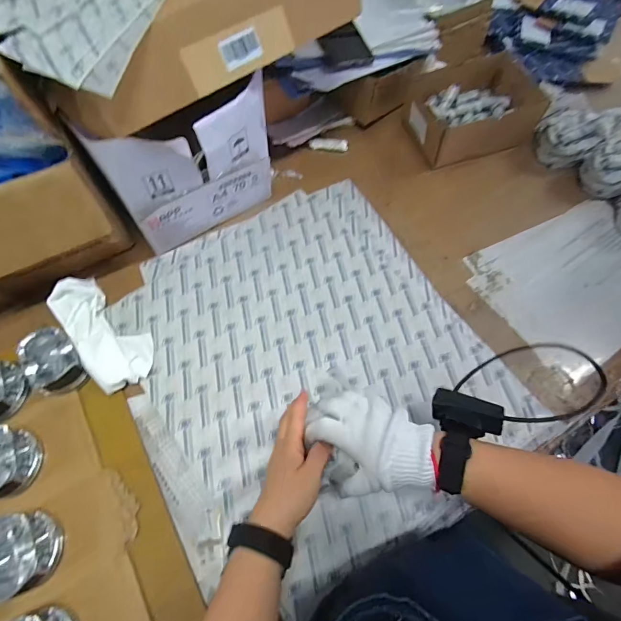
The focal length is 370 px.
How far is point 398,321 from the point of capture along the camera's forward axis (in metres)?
0.558

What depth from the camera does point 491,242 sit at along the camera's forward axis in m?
0.619

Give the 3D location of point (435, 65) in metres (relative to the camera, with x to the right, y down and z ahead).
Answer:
(0.252, -0.494, 0.751)

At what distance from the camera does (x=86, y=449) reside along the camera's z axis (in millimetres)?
490

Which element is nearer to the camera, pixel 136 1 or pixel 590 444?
pixel 136 1

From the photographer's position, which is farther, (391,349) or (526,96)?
(526,96)

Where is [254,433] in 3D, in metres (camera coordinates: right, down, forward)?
(-0.073, 0.160, 0.488)

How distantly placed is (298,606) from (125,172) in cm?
54.6

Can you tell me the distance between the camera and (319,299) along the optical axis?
578mm

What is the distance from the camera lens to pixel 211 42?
17.34 inches

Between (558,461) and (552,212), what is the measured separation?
46.5cm

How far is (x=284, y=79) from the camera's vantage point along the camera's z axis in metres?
0.649

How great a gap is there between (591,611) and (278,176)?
69.1 centimetres

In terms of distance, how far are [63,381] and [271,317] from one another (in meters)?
0.289

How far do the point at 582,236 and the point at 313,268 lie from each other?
1.497 ft

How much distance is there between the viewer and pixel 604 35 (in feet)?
2.606

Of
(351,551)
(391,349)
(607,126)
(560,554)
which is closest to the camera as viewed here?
(560,554)

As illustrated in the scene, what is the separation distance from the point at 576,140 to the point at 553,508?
0.642 metres

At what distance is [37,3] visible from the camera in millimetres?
416

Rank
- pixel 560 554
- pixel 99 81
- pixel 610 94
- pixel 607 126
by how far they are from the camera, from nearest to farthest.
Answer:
1. pixel 560 554
2. pixel 99 81
3. pixel 607 126
4. pixel 610 94

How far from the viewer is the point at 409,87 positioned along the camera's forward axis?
2.260 feet

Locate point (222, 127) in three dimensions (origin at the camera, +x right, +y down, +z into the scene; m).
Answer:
(-0.119, -0.247, 0.504)

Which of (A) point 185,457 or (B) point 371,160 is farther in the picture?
(B) point 371,160
